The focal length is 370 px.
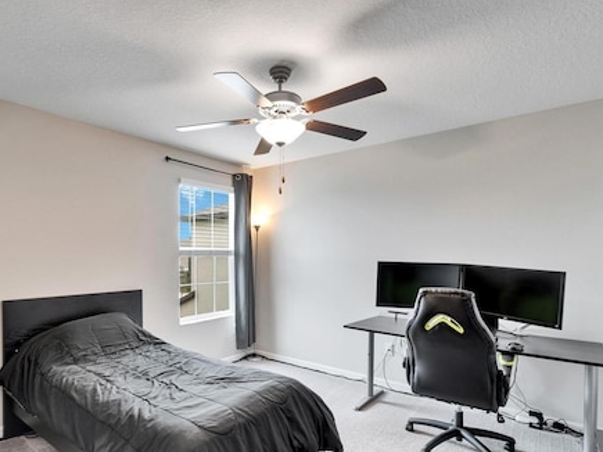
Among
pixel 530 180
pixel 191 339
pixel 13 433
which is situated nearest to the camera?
pixel 13 433

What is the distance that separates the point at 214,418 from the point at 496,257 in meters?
2.83

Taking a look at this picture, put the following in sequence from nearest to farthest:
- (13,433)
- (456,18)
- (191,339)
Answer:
(456,18)
(13,433)
(191,339)

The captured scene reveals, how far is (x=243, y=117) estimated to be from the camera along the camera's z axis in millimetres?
3189

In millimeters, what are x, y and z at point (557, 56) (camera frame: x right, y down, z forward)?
(1475, -980, 2441)

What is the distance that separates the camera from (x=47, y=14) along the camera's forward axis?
1756mm

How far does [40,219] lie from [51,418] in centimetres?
158

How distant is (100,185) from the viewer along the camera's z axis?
10.8ft

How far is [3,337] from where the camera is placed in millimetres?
2531

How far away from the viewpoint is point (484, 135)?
3.57 metres

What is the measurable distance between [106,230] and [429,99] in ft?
9.66

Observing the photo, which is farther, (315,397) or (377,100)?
(377,100)

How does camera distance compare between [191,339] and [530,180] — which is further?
[191,339]

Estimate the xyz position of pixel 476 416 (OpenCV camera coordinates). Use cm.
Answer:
(147, 164, 329)

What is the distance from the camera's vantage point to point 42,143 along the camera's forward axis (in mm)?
2882

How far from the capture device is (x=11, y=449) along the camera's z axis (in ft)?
7.57

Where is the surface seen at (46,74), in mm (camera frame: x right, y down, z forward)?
(-1659, -980, 2317)

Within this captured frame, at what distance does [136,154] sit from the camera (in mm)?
3593

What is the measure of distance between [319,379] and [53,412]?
269cm

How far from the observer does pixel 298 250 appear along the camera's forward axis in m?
4.63

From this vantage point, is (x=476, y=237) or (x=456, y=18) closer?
(x=456, y=18)

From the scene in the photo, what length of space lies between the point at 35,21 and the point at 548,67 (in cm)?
295

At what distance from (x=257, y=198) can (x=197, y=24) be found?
317 cm
